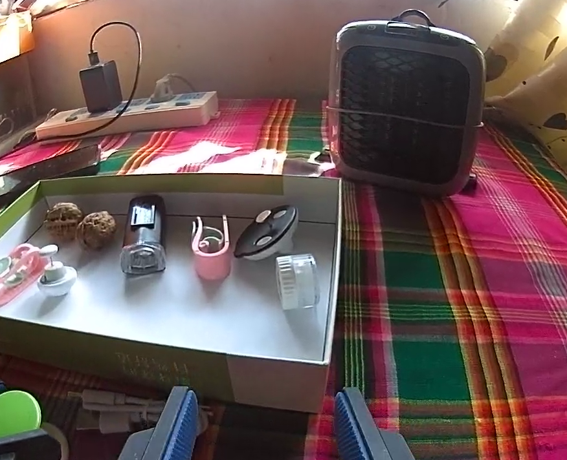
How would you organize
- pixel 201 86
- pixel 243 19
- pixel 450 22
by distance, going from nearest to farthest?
pixel 450 22 < pixel 243 19 < pixel 201 86

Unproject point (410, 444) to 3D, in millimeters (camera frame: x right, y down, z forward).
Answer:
(54, 86, 140)

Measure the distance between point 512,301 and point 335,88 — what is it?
0.196 meters

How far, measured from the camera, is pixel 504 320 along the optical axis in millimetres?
195

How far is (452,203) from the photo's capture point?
30.2cm

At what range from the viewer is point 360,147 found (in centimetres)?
29.8

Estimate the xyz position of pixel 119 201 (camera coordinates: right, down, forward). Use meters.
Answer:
(-0.122, -0.024, 0.282)

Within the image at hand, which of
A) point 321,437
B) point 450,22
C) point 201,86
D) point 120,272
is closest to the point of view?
point 321,437

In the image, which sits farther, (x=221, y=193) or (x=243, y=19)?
(x=243, y=19)

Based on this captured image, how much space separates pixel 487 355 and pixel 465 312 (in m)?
0.030

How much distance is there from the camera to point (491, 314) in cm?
19.9

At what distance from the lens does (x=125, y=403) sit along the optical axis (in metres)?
0.147

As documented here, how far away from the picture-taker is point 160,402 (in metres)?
0.150

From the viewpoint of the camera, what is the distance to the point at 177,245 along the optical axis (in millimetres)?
254

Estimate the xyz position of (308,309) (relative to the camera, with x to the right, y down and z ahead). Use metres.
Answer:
(0.013, 0.041, 0.203)

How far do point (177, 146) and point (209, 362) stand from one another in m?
0.313

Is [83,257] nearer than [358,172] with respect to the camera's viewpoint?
Yes

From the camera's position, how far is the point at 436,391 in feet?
0.529

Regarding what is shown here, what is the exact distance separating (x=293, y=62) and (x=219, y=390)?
0.514 metres

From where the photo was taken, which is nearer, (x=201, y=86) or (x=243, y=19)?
(x=243, y=19)

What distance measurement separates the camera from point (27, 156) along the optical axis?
456 millimetres

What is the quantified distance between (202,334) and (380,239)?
0.133 metres

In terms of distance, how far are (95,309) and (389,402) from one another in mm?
166
